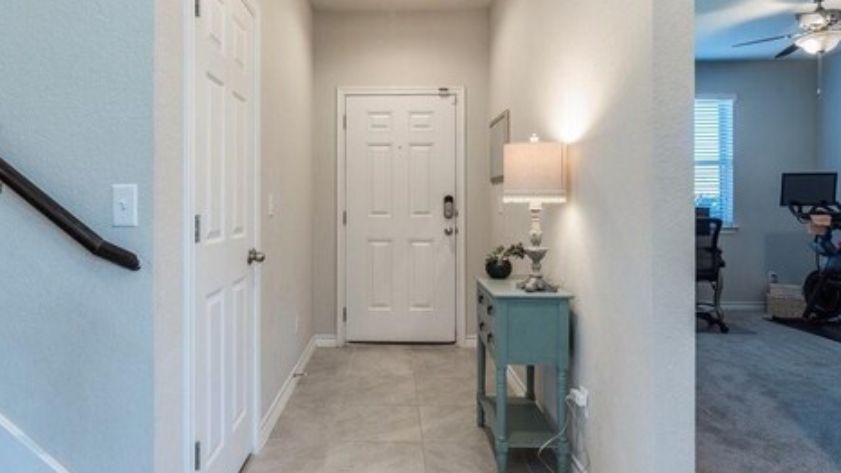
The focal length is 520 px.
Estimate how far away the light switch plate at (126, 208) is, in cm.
139.5
